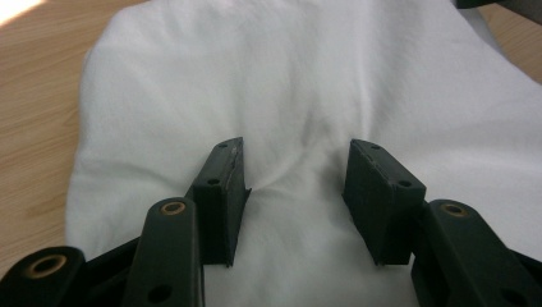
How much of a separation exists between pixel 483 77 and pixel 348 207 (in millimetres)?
131

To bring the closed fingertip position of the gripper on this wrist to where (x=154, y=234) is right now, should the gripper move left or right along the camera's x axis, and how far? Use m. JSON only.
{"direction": "left", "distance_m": 0.036}

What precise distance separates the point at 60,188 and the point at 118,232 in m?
0.075

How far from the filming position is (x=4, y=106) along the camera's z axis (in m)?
0.184

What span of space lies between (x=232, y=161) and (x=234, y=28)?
0.373 ft

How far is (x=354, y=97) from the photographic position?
163 millimetres

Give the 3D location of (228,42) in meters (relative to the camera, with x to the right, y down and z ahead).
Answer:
(-0.026, -0.068, 0.170)

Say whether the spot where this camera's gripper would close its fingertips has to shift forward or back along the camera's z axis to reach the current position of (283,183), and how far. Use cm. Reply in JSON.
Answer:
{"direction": "forward", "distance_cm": 2.4}

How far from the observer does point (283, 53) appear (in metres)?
0.167

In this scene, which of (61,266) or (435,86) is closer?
(61,266)

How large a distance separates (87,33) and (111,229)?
8.40 inches

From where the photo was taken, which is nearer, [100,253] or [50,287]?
[50,287]

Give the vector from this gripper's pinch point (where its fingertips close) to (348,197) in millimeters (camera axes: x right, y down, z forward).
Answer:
(23, 11, 5)

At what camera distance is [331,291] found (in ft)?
0.301

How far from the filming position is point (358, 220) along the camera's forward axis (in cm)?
10.3

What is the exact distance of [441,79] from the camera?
0.547 ft

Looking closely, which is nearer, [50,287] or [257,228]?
[50,287]

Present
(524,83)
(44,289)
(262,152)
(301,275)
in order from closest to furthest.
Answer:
1. (44,289)
2. (301,275)
3. (262,152)
4. (524,83)

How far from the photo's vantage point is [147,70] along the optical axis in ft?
0.524

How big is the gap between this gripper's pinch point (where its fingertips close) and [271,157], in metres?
0.033

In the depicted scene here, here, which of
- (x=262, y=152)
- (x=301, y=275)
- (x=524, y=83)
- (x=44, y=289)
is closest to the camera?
(x=44, y=289)

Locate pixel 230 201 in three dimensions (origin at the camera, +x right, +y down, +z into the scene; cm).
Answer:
(-1.2, 1.5, 8.5)

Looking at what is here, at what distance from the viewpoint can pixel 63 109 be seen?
0.616 ft

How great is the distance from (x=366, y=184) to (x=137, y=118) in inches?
4.43

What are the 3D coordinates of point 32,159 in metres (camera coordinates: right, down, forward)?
(-0.141, 0.003, 0.163)

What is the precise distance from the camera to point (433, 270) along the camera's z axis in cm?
6.8

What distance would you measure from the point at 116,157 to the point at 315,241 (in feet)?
0.311
